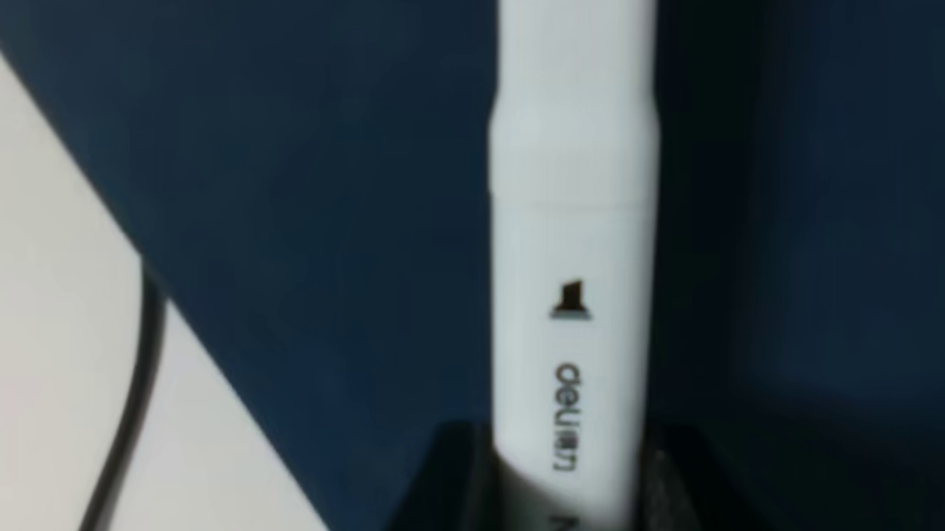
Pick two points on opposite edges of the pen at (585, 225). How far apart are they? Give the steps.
Physical span ~ 1.5 cm
Edges: (491, 224), (656, 226)
Span in the image = sqrt((656 - 491)**2 + (226 - 224)**2) = 165 px
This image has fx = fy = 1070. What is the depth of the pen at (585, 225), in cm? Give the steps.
Depth = focal length * physical span / span in the image = 1070 * 1.5 / 165 = 9.7 cm
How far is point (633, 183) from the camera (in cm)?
9.3
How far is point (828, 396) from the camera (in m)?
0.141
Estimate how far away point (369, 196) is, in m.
0.138
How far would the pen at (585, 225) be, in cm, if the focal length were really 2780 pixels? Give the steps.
Depth = focal length * physical span / span in the image = 2780 * 1.5 / 165 = 25.3 cm
